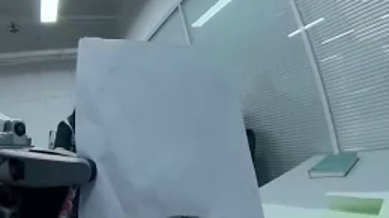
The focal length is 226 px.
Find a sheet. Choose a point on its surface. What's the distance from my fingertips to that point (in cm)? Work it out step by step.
Where the fingertips would meet: pixel (176, 216), depth ≈ 10.7 cm
Sheet: pixel (155, 128), depth ≈ 24.2 cm
Ahead = object depth − fingertip depth = 24.2 − 10.7 = 13.5 cm
Right of the fingertips ≈ -3.1 cm
Down from the fingertips ≈ -3.2 cm
Total distance = √(ahead² + right² + down²) = √(13.5² + (-3.1)² + (-3.2)²) = 14.2 cm
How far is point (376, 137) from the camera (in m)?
1.02
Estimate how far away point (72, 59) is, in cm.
392.5
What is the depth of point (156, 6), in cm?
275.5
